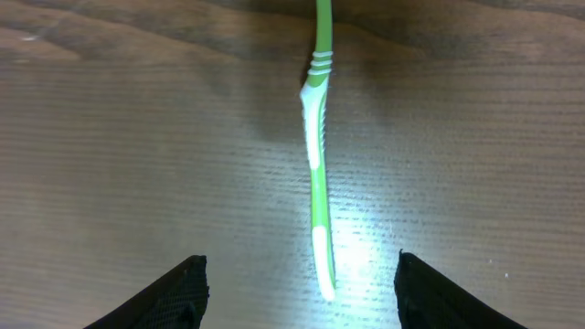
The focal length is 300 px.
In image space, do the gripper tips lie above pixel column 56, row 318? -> Yes.
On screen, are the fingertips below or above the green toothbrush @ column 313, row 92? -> Below.
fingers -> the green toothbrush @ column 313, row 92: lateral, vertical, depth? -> Right by 0.009 metres, up by 0.044 metres, forward by 0.056 metres.
